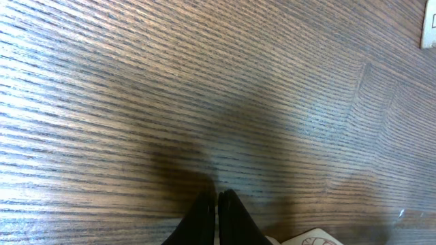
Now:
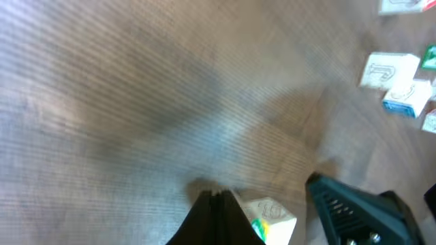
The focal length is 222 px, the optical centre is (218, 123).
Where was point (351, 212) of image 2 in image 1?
out of view
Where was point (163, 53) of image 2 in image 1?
[102, 81]
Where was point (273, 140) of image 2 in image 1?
[303, 155]
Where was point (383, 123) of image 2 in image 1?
out of view
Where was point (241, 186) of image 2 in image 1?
[271, 223]
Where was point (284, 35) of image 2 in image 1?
[280, 12]
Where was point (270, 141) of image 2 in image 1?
[298, 157]
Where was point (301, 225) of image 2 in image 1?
out of view
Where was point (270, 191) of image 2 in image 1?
[317, 221]
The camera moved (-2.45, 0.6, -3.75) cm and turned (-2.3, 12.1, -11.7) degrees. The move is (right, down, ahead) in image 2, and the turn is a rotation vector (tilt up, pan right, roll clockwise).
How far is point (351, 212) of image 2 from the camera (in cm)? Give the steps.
In image 1: out of view, so can't triangulate
Depth ≈ 20.0 cm
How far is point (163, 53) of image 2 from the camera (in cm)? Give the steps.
In image 1: (102, 81)
Lens distortion: small
Corrected for the turn = (102, 81) rotated by (2.3, -12.1, 11.7) degrees = (47, 33)
Parallax in x = 47 − 163 = -116 px
Pixels from centre = 47 − 218 = -171 px
Depth = (focal length × move right − pixels from centre × move ahead) ÷ parallax = (222 × (-2.45) − (-171) × (-3.75)) ÷ (-116) = (-543.9 − 641.25) ÷ (-116) = -1185.15 ÷ (-116) = 10.2 cm
